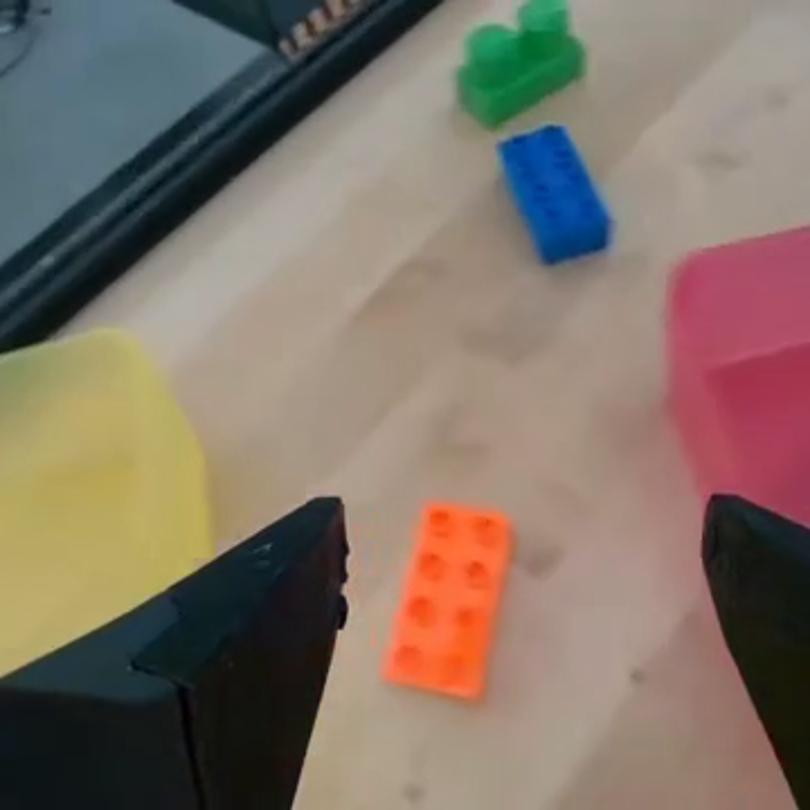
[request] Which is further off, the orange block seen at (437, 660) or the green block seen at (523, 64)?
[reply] green block
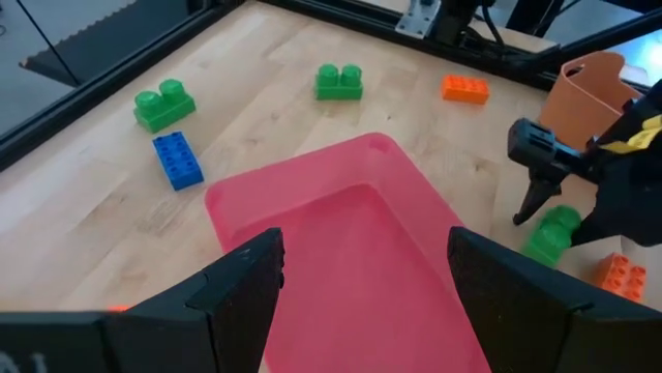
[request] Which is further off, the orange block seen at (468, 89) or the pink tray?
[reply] orange block
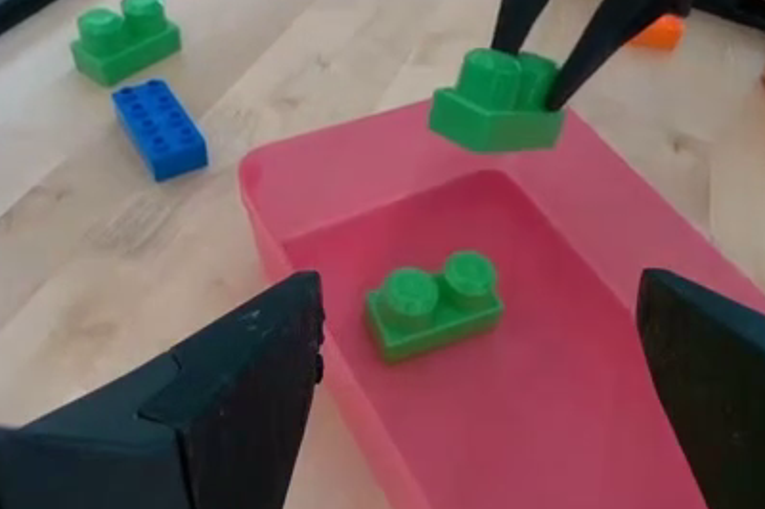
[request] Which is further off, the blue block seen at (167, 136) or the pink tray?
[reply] blue block
